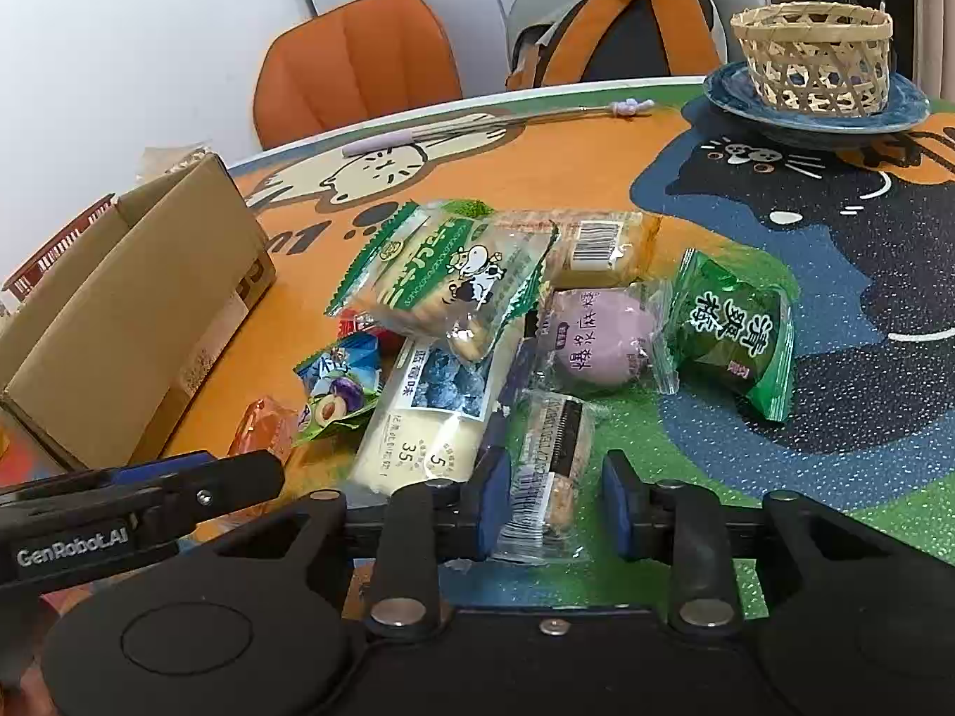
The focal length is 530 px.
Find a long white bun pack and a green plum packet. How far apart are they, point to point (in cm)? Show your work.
Long white bun pack: at (427, 412), depth ≈ 17.2 cm
Green plum packet: at (737, 328), depth ≈ 16.7 cm
Offset in the image plane ≈ 10.7 cm
Depth offset = 17.2 - 16.7 = 0.5 cm
Total distance = sqrt(offset in the image plane^2 + depth offset^2) = sqrt(10.7^2 + 0.5^2) = 10.7 cm
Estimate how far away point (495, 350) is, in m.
0.178
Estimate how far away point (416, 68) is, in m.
0.972
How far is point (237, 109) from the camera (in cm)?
91.8
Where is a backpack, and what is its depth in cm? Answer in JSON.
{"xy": [610, 46], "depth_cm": 66.0}
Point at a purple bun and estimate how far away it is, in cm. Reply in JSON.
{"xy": [599, 338], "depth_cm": 18.6}
